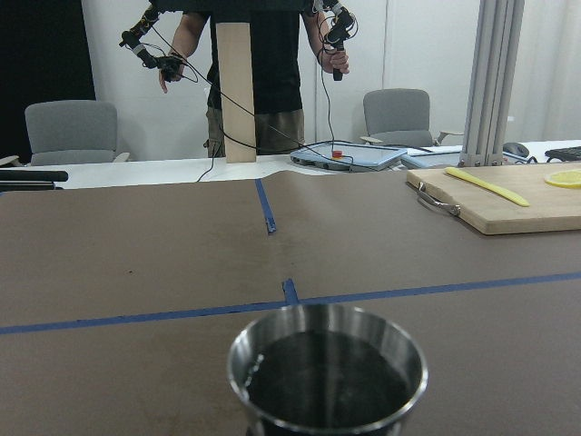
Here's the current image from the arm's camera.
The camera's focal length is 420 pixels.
Find the depth of point [466, 281].
0.375 m
What is the distance between the camera and point [377, 244]?
0.453 m
I'd like the distance from the camera to point [106, 264].
0.421 m
Estimate the camera's range to point [436, 411].
0.238 m
Determine the additional camera distance of point [29, 237] over point [329, 276].
0.102 m
How much distance separates the camera from point [427, 317]?
0.324 m
Please estimate how far point [427, 317] lies from point [466, 281].
0.075 m
